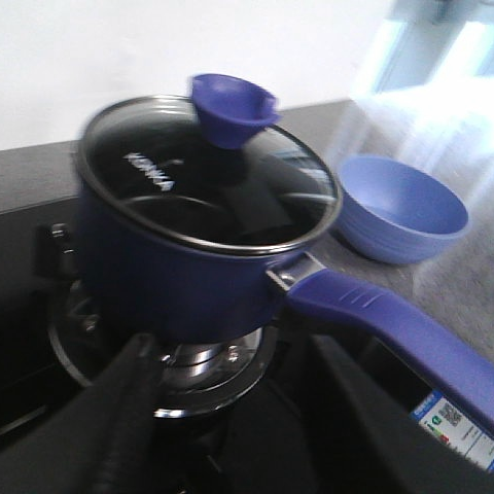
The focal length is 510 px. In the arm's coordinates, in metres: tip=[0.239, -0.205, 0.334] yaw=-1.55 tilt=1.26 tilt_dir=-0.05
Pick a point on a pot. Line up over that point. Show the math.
Pot: pixel (197, 228)
Spot straight below the gripper: below the image
Error right in the image: about -0.002 m
Error up in the image: about 0.132 m
Image right, in the arm's axes = (cos(yaw), sin(yaw)) = (cos(-1.55), sin(-1.55)) = (0.021, -1.000)
Image up, in the arm's axes = (-sin(yaw), cos(yaw)) = (1.000, 0.021)
Move = error right * image right + error up * image up = -0.002 * (0.021, -1.000) + 0.132 * (1.000, 0.021) = (0.132, 0.005) m
New position = tip + move = (0.239, -0.205) + (0.132, 0.005) = (0.371, -0.200) m
Distance to move = sqrt(0.132^2 + 0.005^2) = 0.132 m
Lined up before the move (within 0.02 m)? 0.132 >= 0.02, so no
